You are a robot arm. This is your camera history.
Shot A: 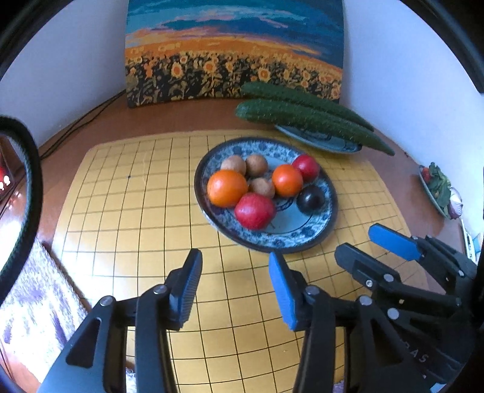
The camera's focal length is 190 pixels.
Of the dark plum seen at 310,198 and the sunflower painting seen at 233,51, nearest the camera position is the dark plum.
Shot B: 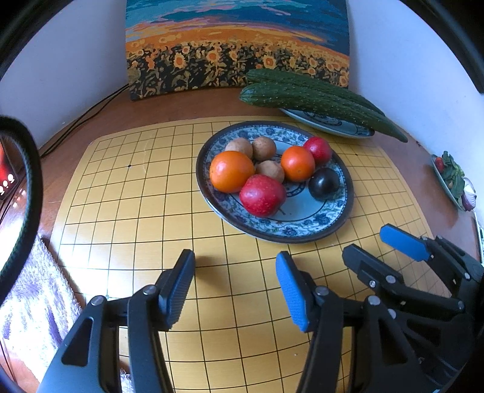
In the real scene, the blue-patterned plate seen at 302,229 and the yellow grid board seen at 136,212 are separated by 13.9 centimetres, point to point.
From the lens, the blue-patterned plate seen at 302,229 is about 13.4 centimetres away.
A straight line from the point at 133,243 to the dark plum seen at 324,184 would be 16.3 centimetres long.
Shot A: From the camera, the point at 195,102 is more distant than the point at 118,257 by 17.5 centimetres.
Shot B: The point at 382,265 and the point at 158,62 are 41.7 centimetres apart.
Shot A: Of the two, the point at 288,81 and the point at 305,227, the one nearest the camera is the point at 305,227.
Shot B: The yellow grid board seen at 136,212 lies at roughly 14.7 centimetres from the camera.
